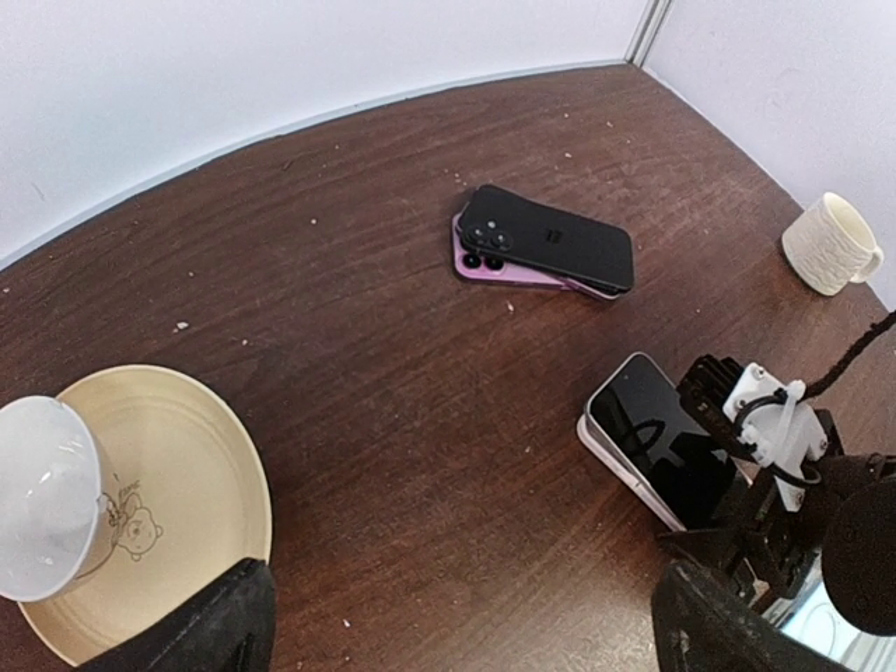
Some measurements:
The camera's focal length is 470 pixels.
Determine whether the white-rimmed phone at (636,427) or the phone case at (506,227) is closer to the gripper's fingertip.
The white-rimmed phone
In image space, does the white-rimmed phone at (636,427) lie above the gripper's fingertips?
Yes
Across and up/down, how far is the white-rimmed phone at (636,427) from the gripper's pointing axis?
4.6 in right; 3.4 in down
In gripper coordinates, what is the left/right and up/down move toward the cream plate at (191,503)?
6.6 in left; 4.0 in down
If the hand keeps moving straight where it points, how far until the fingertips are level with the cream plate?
4.9 in
